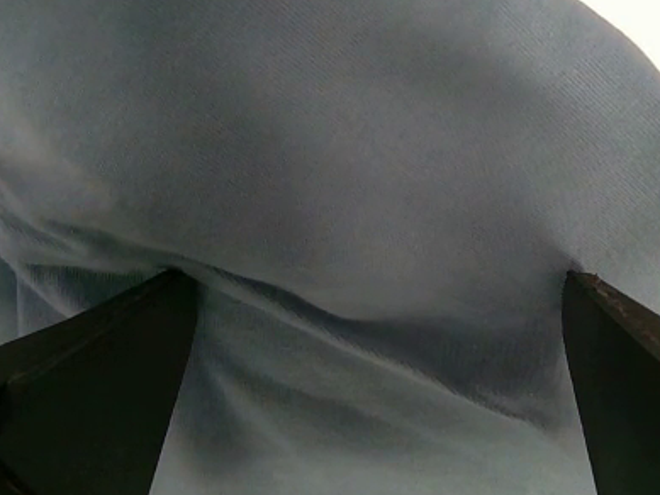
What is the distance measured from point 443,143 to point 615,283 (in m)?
0.06

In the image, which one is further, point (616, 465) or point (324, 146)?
point (324, 146)

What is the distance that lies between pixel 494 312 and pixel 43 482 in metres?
0.09

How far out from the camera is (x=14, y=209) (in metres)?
0.14

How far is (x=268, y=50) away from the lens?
4.99 inches

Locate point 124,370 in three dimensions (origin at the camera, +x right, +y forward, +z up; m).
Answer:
(-0.035, 0.121, -0.021)

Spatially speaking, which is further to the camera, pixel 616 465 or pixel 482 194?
pixel 482 194

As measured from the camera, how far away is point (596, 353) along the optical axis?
120 millimetres

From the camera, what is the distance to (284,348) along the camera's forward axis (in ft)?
0.50

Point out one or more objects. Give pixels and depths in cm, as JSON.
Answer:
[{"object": "blue-grey shirt", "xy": [343, 104], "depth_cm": 13.1}]

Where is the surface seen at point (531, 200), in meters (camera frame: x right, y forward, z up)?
(0.043, 0.139, 0.010)

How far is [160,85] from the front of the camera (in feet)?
0.42

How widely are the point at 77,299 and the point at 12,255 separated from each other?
0.051ft

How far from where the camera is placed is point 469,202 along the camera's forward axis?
138mm

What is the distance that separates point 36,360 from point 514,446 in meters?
0.12

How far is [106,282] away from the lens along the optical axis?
14.4 cm

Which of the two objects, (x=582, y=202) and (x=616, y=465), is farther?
(x=582, y=202)

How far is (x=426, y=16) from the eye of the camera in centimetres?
12.5
